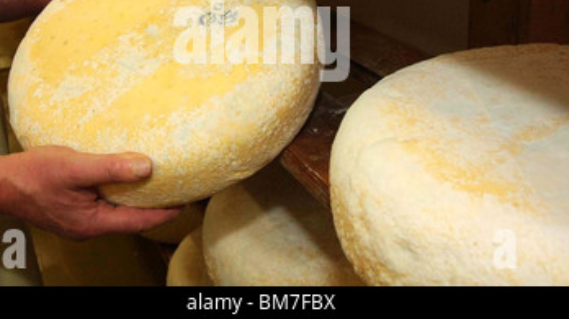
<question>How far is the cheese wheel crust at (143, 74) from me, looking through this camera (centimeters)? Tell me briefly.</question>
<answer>From the viewpoint of this photo, the cheese wheel crust at (143, 74) is 93.9 centimetres away.</answer>
